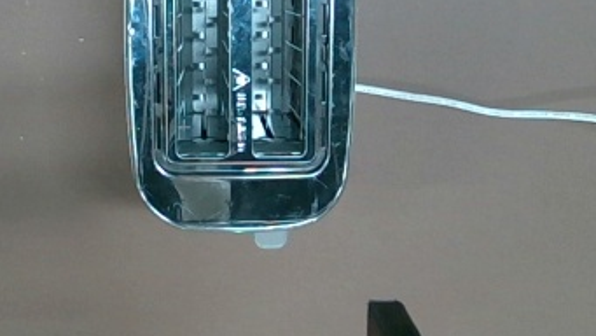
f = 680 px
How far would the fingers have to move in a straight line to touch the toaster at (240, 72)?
Around 12 in to the toaster at (240, 72).

